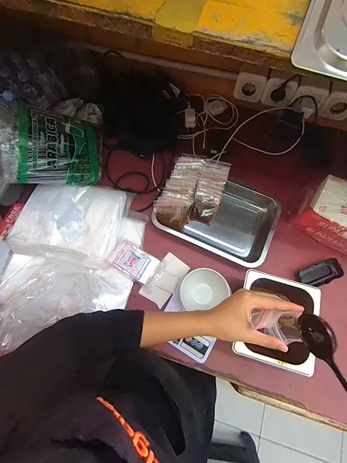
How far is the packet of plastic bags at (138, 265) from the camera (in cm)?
57.3
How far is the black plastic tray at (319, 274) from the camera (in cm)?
56.5
